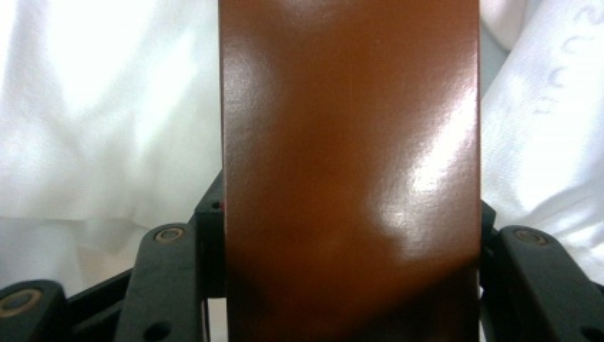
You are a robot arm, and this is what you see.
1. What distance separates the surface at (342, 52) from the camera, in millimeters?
68 millimeters.
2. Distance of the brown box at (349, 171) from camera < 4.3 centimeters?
No.
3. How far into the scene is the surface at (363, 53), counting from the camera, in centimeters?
6.8 centimeters.
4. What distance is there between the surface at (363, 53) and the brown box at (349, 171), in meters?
0.026 meters.
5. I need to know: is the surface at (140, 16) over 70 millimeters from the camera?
Yes.
